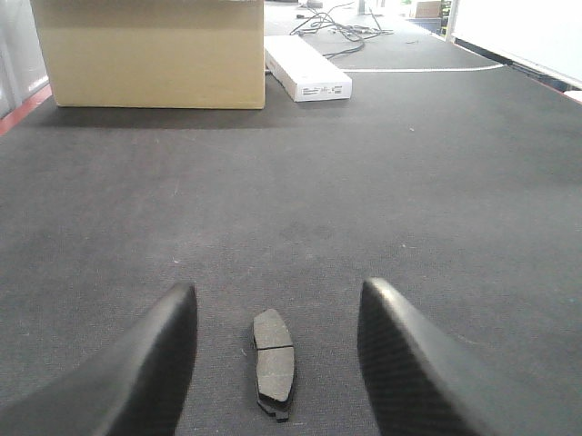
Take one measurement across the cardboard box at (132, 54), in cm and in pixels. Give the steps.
Real size ≈ 44.5 cm
Opposite edges: (44, 54), (263, 54)
Apparent size = 263 - 44 = 219 px
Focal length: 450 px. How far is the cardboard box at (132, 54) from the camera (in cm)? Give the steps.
Depth = focal length * real size / apparent size = 450 * 44.5 / 219 = 91.4 cm
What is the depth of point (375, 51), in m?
1.56
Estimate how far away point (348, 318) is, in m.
0.45
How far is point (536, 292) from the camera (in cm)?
48.9
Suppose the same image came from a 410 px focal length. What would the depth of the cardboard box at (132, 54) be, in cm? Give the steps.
Depth = focal length * real size / apparent size = 410 * 44.5 / 219 = 83.3 cm
